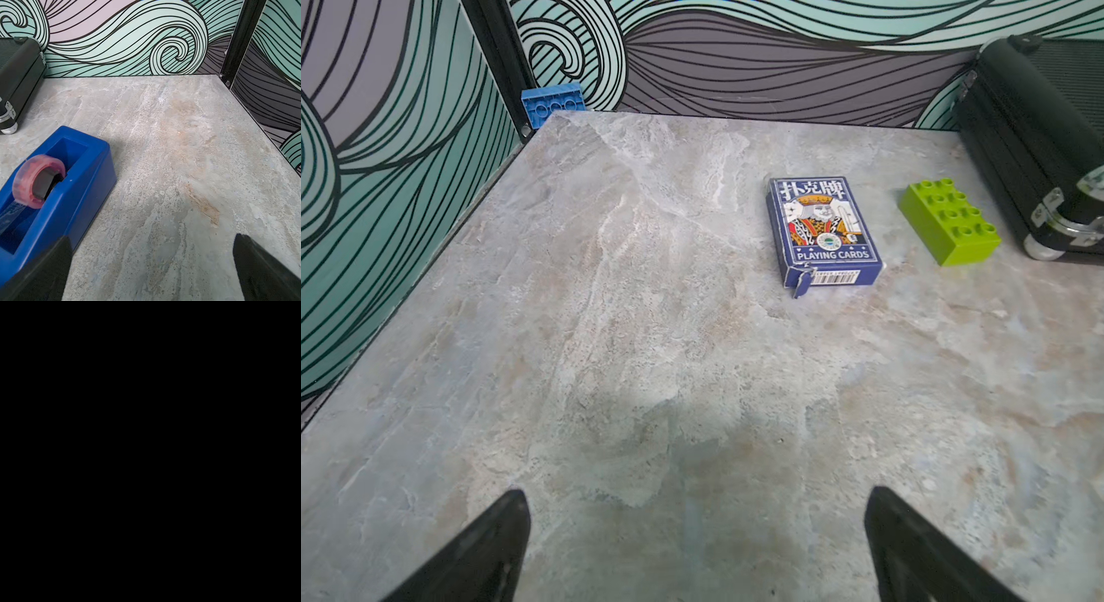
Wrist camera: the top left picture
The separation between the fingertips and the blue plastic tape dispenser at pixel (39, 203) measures 9.5 centimetres.
